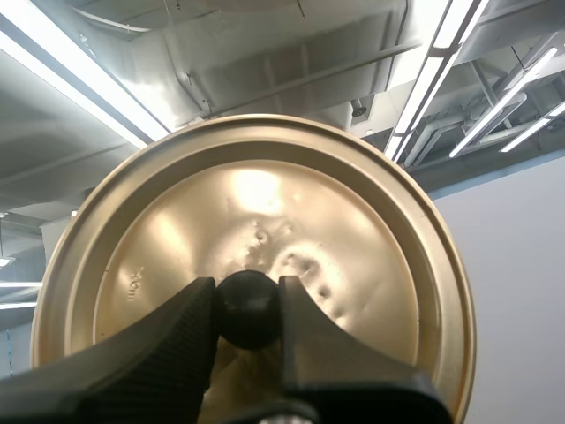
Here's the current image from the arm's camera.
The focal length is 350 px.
Input: If I'm looking through this camera, how far away is pixel (529,144)?
A: 5.3 feet B: 26.9 feet C: 15.6 feet D: 9.1 feet
Output: C
Input: From where this photo was taken, how far away is pixel (349,18)?
A: 10.7 feet B: 4.4 feet C: 6.9 feet
Output: C
Input: Give me the range from the camera to pixel (192,34).
A: 11.4 feet B: 6.6 feet C: 3.8 feet D: 2.2 feet
Output: B
